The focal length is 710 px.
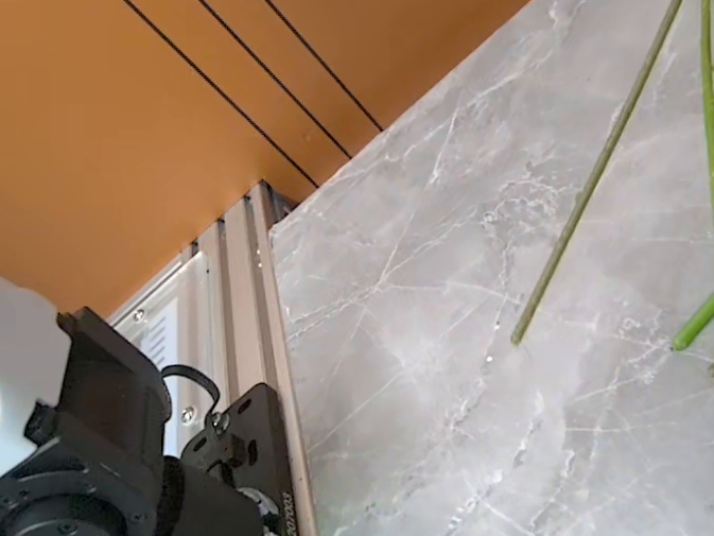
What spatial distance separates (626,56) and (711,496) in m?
0.245

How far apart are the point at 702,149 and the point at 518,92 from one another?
0.148 meters

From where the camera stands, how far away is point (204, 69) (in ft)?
1.830

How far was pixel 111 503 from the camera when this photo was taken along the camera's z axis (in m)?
0.290

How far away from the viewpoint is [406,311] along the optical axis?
1.322 ft

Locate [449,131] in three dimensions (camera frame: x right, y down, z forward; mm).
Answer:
(64, -88, 473)

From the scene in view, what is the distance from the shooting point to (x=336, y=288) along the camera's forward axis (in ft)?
1.509

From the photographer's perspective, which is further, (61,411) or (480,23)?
(480,23)

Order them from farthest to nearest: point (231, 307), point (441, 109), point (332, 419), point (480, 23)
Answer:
point (480, 23), point (231, 307), point (441, 109), point (332, 419)

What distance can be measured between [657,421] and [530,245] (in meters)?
0.119

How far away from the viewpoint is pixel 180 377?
473mm

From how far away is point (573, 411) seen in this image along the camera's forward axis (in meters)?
0.296

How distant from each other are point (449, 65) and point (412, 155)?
13.9 centimetres

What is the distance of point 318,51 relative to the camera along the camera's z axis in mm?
563

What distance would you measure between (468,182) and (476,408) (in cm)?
14.6

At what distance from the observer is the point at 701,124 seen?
1.075ft

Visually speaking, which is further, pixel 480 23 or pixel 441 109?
pixel 480 23

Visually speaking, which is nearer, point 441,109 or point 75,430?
point 75,430

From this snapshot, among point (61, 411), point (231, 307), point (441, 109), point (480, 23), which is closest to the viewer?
point (61, 411)

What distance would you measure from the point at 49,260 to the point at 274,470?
324mm

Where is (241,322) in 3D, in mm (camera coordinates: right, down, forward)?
(-75, 32, 514)

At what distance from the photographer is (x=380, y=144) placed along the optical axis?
522 mm

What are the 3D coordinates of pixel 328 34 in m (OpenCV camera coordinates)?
(-0.019, -0.172, 0.557)
